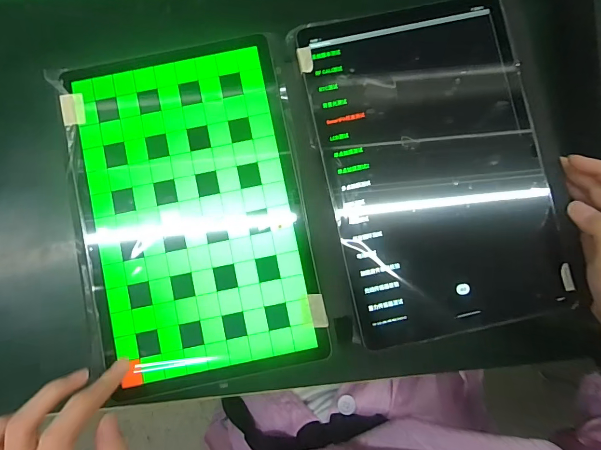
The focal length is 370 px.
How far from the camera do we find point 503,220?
0.291m

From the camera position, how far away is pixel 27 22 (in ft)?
1.131

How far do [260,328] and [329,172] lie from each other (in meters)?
0.129

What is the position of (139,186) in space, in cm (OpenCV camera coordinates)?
(-12.4, -3.0, 27.9)

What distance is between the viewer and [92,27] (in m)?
0.355

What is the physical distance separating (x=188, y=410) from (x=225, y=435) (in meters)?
0.606

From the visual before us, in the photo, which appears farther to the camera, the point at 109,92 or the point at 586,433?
the point at 586,433

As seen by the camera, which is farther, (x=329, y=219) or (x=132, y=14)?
(x=132, y=14)

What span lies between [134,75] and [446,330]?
31.1 centimetres

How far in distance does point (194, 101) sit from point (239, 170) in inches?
2.53

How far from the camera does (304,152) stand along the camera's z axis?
0.290 metres

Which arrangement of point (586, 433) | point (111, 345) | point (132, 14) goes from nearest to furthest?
point (111, 345)
point (586, 433)
point (132, 14)

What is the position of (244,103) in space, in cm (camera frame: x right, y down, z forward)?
(-4.4, -9.5, 28.4)

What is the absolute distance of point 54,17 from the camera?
1.135 feet

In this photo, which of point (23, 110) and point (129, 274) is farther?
point (23, 110)

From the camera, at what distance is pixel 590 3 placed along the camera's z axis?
333 mm

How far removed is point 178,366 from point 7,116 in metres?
0.309

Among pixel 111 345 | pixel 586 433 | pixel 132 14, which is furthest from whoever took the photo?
pixel 132 14

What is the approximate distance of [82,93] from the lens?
28.0 centimetres

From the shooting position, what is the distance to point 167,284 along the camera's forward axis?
277mm

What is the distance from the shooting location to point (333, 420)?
405 millimetres

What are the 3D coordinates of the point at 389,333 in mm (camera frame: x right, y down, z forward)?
(67, 82, 285)

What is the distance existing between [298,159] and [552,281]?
218 mm
